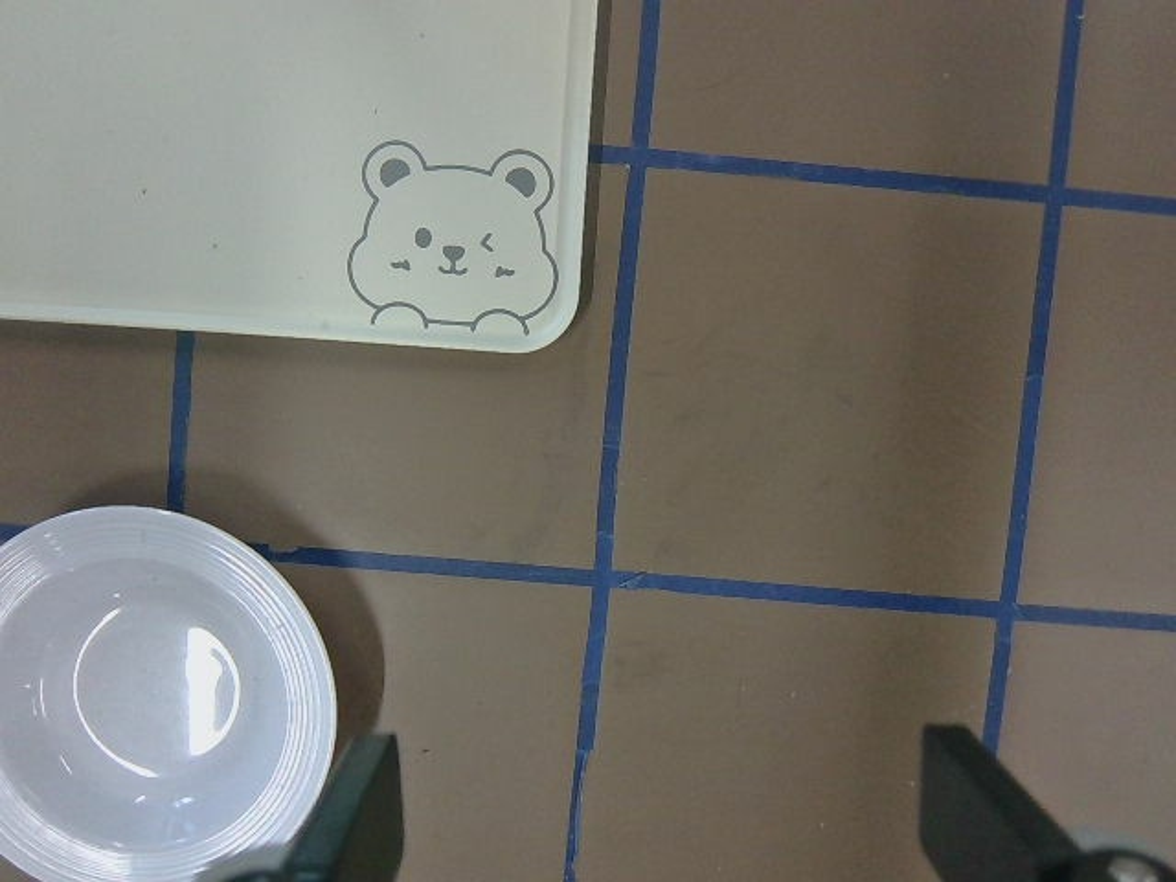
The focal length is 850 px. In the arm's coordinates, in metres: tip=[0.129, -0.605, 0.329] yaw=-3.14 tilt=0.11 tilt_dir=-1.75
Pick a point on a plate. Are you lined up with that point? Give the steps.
Plate: at (169, 688)
Spot straight below the gripper: (604, 539)
Offset right in the image ≈ -0.250 m
Offset up in the image ≈ -0.079 m
Image right, in the arm's axes = (cos(yaw), sin(yaw)) = (cos(-3.14), sin(-3.14)) = (-1.000, -0.002)
Image up, in the arm's axes = (-sin(yaw), cos(yaw)) = (0.002, -1.000)
Move = offset right · image right + offset up · image up = -0.250 · (-1.000, -0.002) + (-0.079) · (0.002, -1.000) = (0.250, 0.080) m
Goal = tip + move = (0.129, -0.605) + (0.250, 0.080) = (0.379, -0.525) m
Length of the move = √(0.250² + 0.080²) = 0.262 m
Lined up (within 0.02 m)? 0.262 ≥ 0.02, so no
